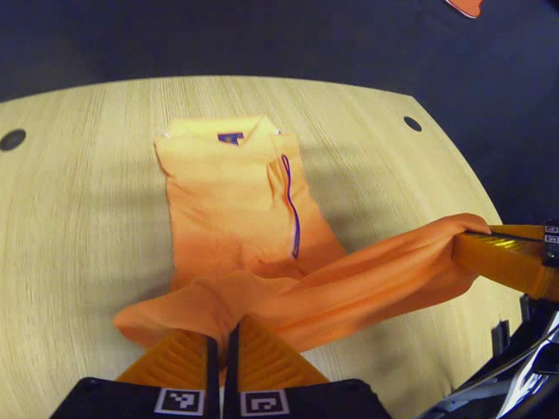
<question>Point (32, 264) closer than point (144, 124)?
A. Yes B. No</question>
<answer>A</answer>
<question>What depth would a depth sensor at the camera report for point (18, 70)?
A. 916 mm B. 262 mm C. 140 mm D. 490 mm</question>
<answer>B</answer>
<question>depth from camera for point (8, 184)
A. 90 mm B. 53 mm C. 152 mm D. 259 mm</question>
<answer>D</answer>
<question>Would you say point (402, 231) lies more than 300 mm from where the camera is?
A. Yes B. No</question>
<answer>A</answer>
